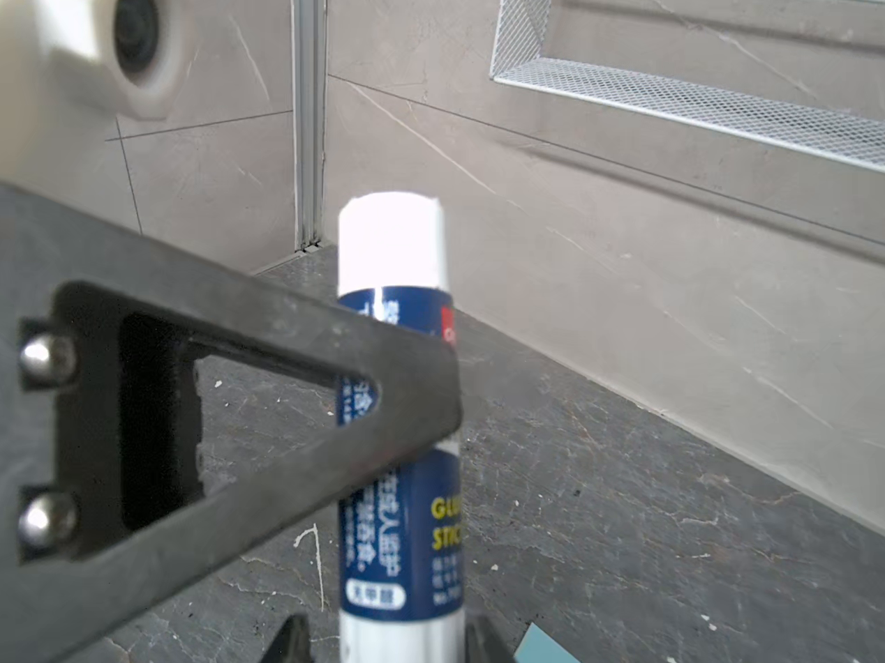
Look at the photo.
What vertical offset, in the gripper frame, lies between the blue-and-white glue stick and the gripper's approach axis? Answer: 2.7 cm up
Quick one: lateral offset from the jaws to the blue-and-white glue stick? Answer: 0.3 cm to the right
